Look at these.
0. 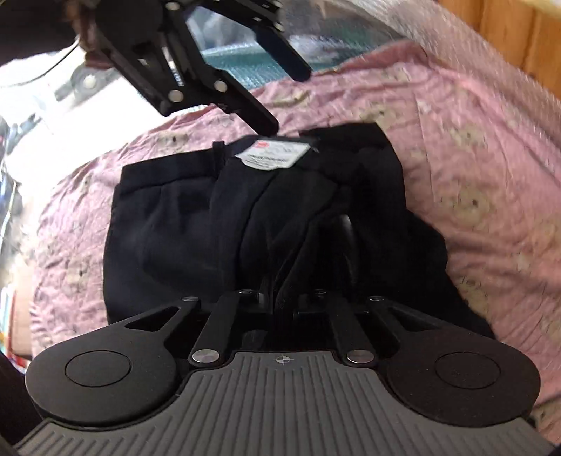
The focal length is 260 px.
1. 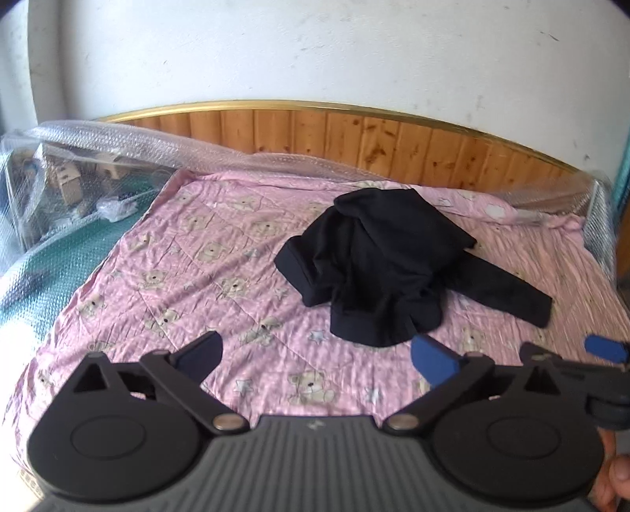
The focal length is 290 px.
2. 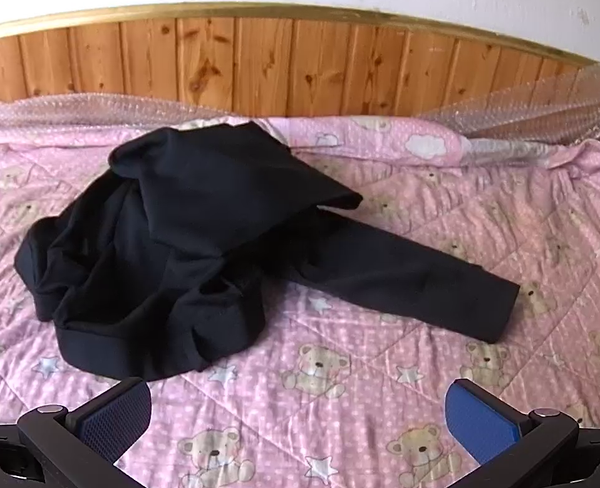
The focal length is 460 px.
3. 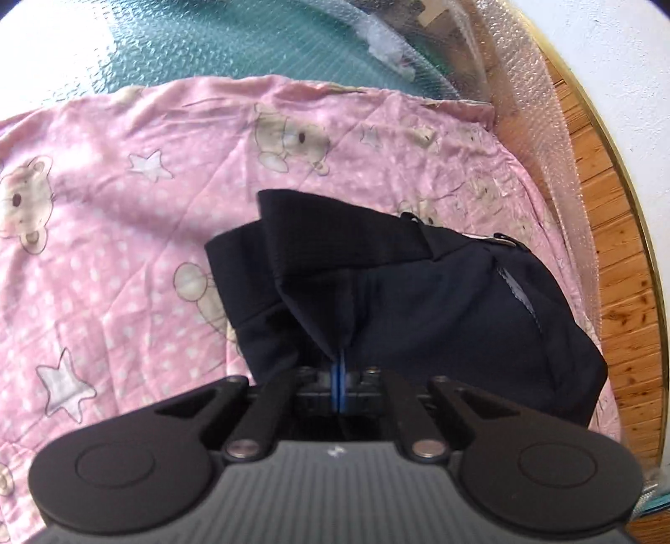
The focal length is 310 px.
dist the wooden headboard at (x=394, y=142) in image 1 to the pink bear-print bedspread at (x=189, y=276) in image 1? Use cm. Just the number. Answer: 58.2
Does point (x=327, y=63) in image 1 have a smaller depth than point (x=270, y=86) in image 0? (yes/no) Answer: no
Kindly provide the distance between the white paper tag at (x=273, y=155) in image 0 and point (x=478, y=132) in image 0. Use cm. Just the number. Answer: 30.8
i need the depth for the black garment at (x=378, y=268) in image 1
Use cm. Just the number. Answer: 51.1
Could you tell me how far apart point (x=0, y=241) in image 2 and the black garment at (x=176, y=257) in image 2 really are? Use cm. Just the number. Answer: 27.5
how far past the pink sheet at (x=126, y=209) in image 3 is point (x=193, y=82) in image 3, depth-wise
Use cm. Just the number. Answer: 4.3
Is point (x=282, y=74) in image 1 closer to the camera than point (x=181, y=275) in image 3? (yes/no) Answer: no
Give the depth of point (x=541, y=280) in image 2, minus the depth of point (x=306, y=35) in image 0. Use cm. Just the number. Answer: 7.9
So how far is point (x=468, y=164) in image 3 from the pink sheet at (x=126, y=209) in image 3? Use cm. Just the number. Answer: 41.0
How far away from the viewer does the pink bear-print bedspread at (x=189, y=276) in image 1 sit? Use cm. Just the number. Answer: 51.9
